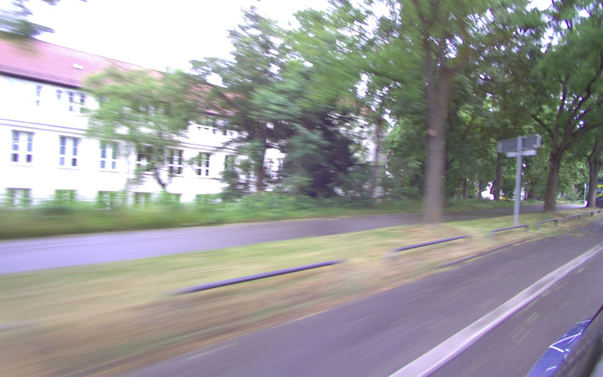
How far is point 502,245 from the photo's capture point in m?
7.61

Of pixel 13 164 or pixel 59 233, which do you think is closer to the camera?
pixel 59 233

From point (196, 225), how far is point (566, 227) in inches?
497

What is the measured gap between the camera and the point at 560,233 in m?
10.5

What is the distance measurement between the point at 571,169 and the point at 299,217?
3436 cm

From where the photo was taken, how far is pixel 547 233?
9.98 m

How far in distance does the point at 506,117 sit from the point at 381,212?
13896 millimetres

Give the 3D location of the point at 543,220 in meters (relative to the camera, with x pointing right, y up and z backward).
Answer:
(9.73, -1.25, -12.97)

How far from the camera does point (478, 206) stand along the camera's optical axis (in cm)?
2035

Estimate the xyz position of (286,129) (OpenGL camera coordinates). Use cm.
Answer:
(-70, 270, -1528)

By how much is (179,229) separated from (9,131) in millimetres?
24453

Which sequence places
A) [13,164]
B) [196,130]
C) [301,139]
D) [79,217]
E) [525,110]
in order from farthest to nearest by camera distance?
[196,130] > [13,164] > [525,110] > [301,139] > [79,217]

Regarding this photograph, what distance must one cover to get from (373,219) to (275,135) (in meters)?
7.60

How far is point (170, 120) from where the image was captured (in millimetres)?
19366

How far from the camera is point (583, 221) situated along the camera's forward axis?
13.6m

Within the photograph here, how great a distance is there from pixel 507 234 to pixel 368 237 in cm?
423

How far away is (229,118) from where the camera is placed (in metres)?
15.6

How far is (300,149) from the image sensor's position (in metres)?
11.6

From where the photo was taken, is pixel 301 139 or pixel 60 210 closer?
pixel 60 210

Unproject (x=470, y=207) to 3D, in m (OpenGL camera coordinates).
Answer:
(10.14, -1.12, -19.33)

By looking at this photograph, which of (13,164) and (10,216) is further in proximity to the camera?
(13,164)

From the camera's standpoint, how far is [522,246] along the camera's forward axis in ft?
25.4

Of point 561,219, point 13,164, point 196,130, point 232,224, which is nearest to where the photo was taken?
point 232,224
